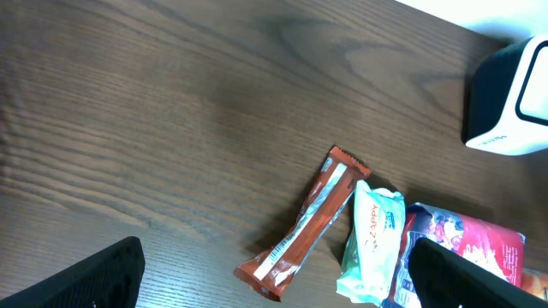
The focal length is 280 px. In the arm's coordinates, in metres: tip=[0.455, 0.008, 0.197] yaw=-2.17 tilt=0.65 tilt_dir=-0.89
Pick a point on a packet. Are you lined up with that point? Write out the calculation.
Packet: at (267, 272)
Where the gripper would land if lowered vertically: (233, 218)
Gap right in the image ~ 0.029 m
Gap up in the image ~ -0.047 m
Image right, in the arm's axes = (cos(yaw), sin(yaw)) = (cos(-2.17), sin(-2.17)) = (-0.564, -0.826)
Image up, in the arm's axes = (-sin(yaw), cos(yaw)) = (0.826, -0.564)
Move = gap right * image right + gap up * image up = 0.029 * (-0.564, -0.826) + (-0.047) * (0.826, -0.564) = (-0.055, 0.003) m
Goal = tip + move = (0.455, 0.008) + (-0.055, 0.003) = (0.400, 0.011) m
Length of the move = sqrt((-0.055)**2 + 0.003**2) = 0.055 m
Lined up (within 0.02 m)? 0.055 >= 0.02, so no
